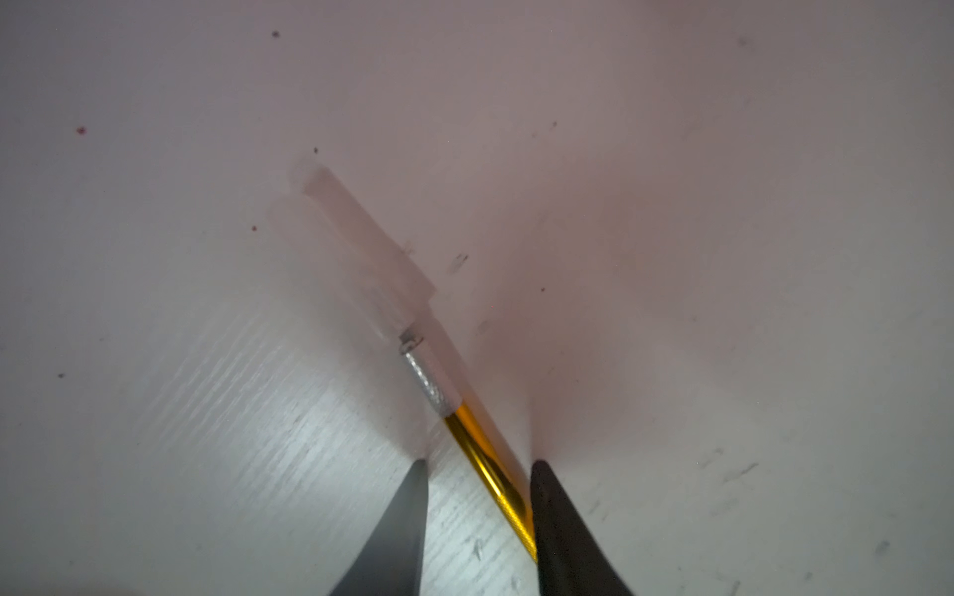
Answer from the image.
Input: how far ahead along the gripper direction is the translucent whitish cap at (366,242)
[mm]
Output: The translucent whitish cap at (366,242) is 21 mm ahead.
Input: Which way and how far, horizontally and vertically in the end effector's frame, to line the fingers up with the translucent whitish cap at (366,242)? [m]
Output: To center the translucent whitish cap at (366,242) on the tool axis, the gripper moves 0.029 m left and 0.060 m up.
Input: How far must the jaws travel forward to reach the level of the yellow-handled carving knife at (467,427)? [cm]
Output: The yellow-handled carving knife at (467,427) is 0.8 cm ahead.
